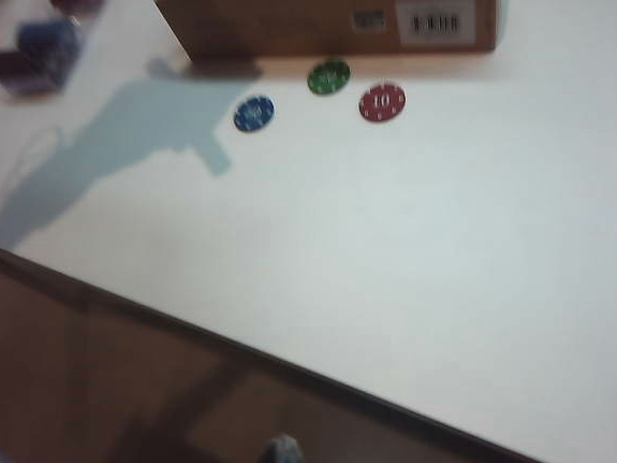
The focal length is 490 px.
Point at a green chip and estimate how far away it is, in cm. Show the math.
Location: (329, 75)
Endpoints: (308, 77), (349, 77)
Apparent size = 349 - 308 = 41 px
Real size ≈ 3.8 cm
Distance from the camera = focal length * real size / apparent size = 490 * 3.8 / 41 = 45.4 cm
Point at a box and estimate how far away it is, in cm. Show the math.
Location: (210, 27)
Endpoints: (173, 30), (496, 30)
Apparent size = 496 - 173 = 323 px
Real size ≈ 29.0 cm
Distance from the camera = focal length * real size / apparent size = 490 * 29.0 / 323 = 44.0 cm
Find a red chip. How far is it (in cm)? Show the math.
Location: (382, 102)
Endpoints: (360, 102), (405, 102)
Apparent size = 405 - 360 = 45 px
Real size ≈ 3.7 cm
Distance from the camera = focal length * real size / apparent size = 490 * 3.7 / 45 = 40.3 cm
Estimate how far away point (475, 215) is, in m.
0.337
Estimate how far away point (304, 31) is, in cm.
42.4
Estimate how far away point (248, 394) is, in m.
0.334
